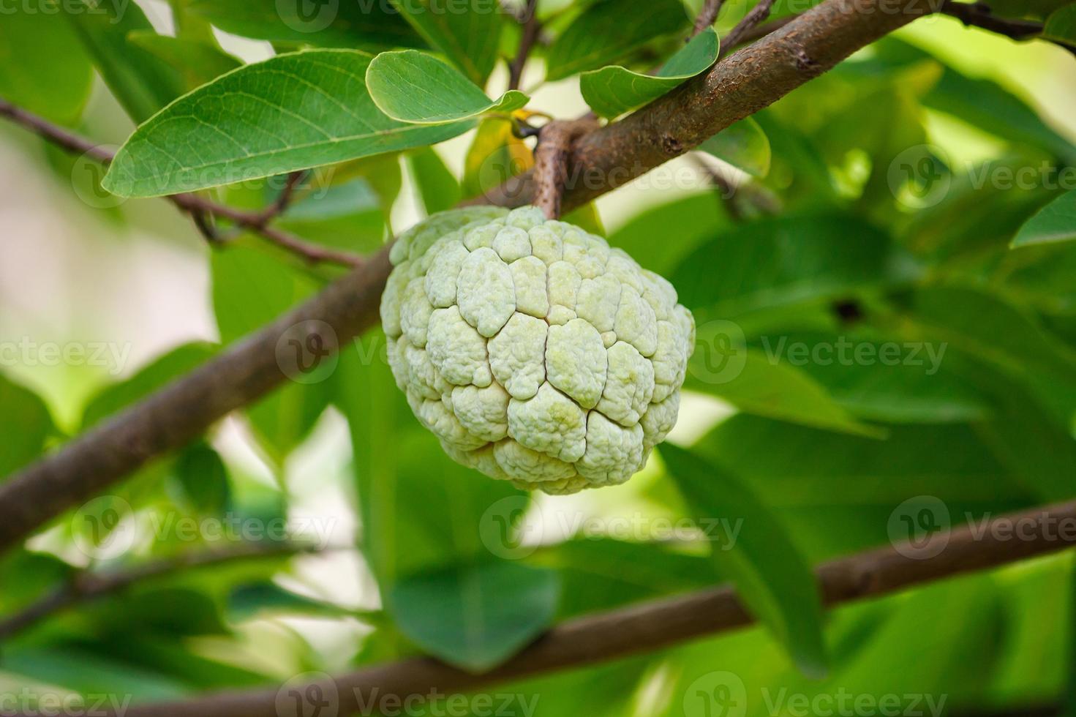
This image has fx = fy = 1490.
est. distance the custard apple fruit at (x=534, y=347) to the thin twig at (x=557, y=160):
6.5 centimetres
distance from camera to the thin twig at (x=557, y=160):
39.1 centimetres
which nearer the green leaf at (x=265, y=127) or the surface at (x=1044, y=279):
the green leaf at (x=265, y=127)
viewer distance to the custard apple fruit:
35.0 centimetres
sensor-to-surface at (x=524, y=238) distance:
35.9 centimetres
